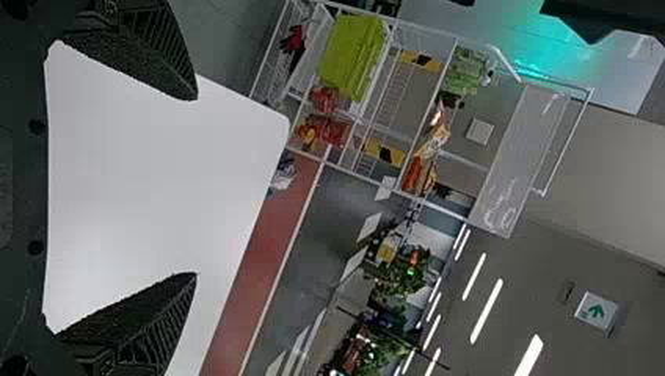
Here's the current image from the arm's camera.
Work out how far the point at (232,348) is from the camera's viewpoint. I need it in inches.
132.0in

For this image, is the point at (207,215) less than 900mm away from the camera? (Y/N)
Y

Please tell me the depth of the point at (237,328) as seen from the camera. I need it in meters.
3.271m

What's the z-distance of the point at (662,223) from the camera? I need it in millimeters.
1757mm

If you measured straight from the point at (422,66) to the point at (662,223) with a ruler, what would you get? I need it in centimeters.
155.3cm

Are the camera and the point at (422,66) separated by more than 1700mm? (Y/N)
Y

